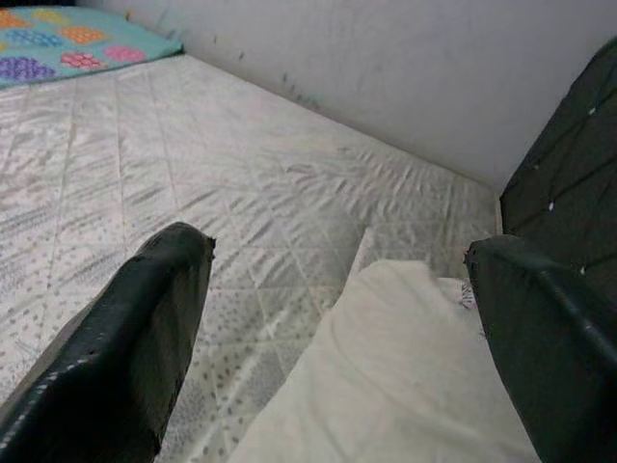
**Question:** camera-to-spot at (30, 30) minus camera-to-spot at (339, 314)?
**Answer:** 69.3 centimeters

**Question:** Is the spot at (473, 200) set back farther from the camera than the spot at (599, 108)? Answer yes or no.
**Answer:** yes

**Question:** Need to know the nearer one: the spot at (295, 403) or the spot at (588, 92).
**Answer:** the spot at (295, 403)

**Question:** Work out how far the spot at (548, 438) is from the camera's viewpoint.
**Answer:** 7.2 centimeters

